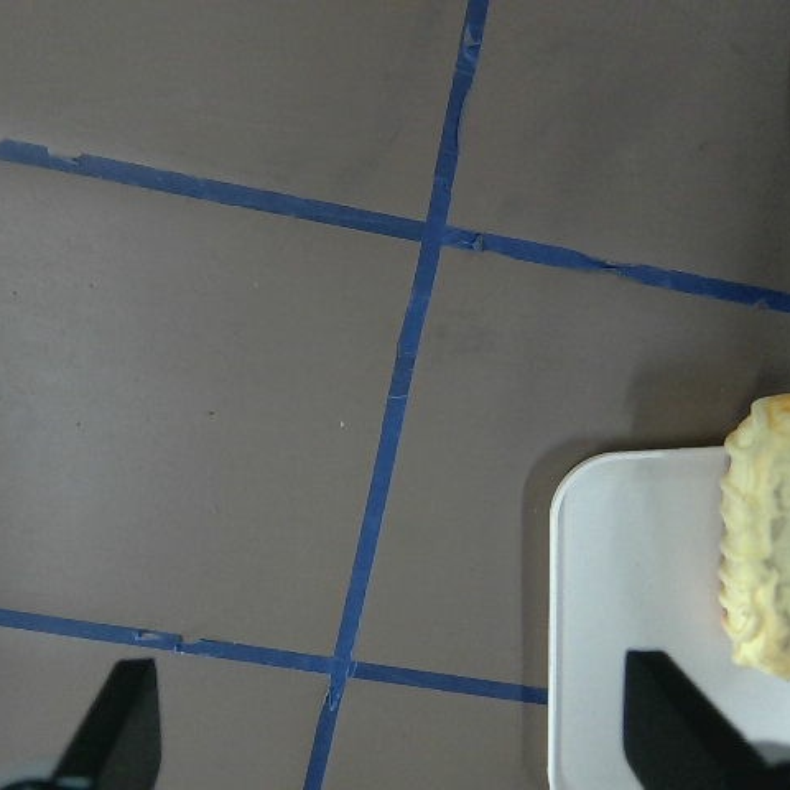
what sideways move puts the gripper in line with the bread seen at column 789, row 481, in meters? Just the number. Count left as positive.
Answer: -0.204
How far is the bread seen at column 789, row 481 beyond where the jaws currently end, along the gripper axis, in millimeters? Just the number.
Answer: 200
